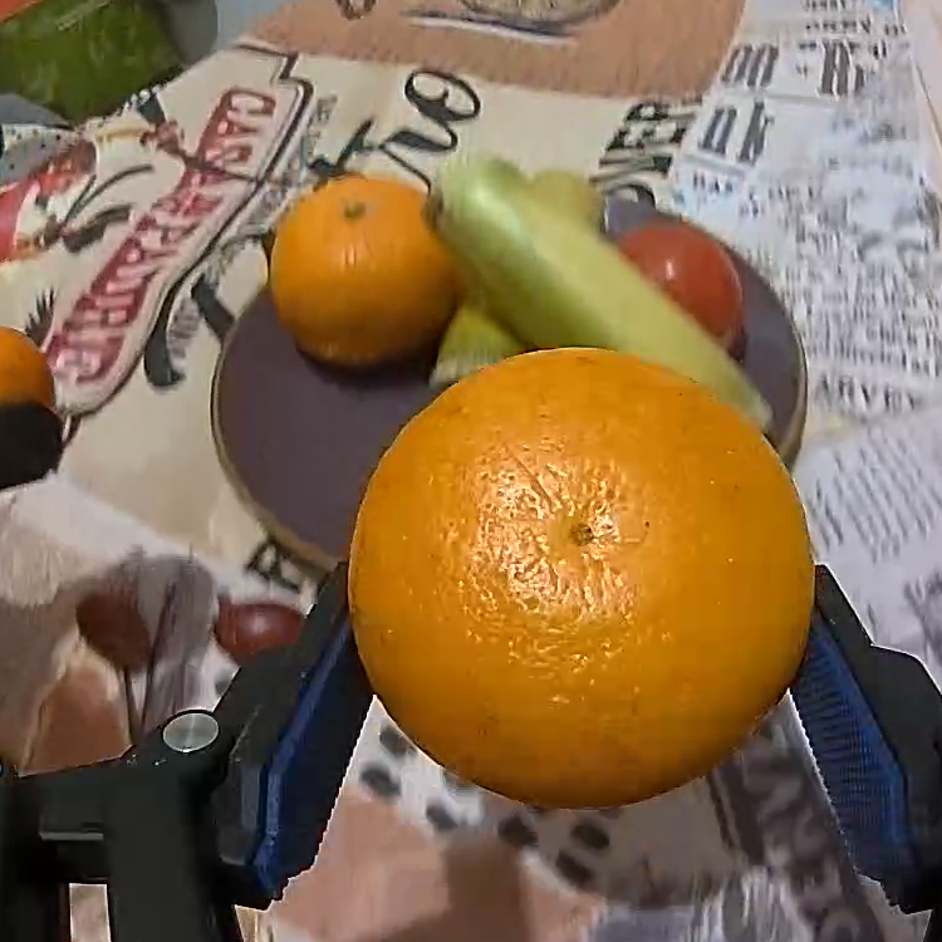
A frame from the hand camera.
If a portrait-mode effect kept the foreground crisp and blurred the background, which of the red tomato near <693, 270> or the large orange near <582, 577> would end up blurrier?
the red tomato
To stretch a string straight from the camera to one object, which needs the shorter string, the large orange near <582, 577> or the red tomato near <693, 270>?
the large orange
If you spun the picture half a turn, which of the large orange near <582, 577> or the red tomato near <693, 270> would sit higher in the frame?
the large orange
